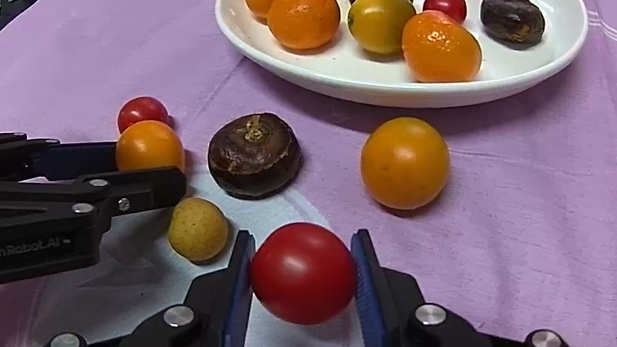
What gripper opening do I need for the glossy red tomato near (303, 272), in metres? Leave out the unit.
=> 0.030
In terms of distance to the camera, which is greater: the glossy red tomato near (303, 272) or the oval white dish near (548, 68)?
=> oval white dish
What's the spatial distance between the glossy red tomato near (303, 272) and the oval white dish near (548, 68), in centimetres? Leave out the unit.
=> 14.6
